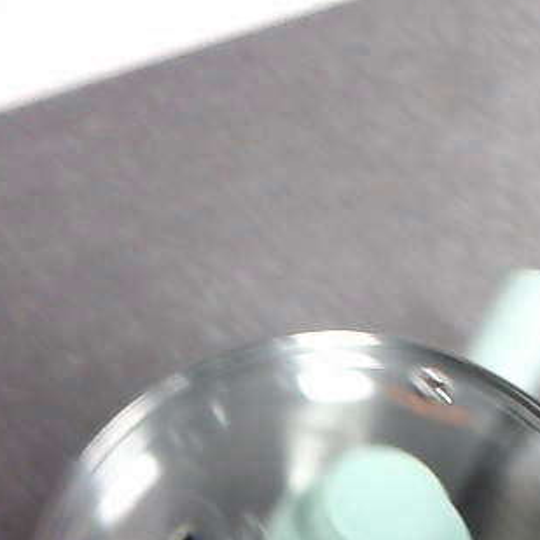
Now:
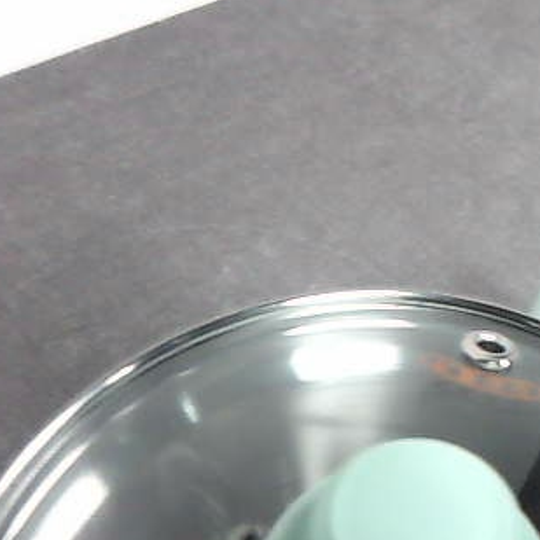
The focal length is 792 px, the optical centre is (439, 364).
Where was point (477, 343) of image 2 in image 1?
[426, 380]
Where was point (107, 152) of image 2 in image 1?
[101, 185]
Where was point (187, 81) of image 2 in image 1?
[173, 121]
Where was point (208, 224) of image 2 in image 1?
[193, 255]
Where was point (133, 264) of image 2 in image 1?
[127, 289]
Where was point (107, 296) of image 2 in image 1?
[104, 316]
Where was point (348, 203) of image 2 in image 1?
[317, 240]
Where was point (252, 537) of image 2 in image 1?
on the gripper
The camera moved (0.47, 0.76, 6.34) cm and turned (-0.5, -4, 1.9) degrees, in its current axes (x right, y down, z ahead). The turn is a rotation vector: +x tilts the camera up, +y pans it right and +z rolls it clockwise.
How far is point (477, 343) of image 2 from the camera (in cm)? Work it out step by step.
Match in image 1: (426, 380)
Lens distortion: small
Without the rotation = (426, 380) rotated by (0.5, 4, -1.9) degrees = (482, 373)
Disparity in y = 373 − 343 = 30 px
Pixels from centre = 373 − 364 = 9 px
Depth = (focal length × move down − pixels from centre × move ahead) ÷ disparity = (792 × 0.76 − 9 × 6.34) ÷ 30 = (601.92 − 57.06) ÷ 30 = 544.86 ÷ 30 = 18.2 cm
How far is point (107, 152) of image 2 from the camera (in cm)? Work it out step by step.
Match in image 1: (101, 185)
Lens distortion: small
Without the rotation = (101, 185) rotated by (0.5, 4, -1.9) degrees = (158, 193)
Disparity in x = 158 − 107 = 51 px
Pixels from centre = 158 − 439 = -281 px
Depth = (focal length × move right − pixels from centre × move ahead) ÷ disparity = (792 × 0.47 − (-281) × 6.34) ÷ 51 = (372.24 − (-1781.54)) ÷ 51 = 2153.78 ÷ 51 = 42.2 cm
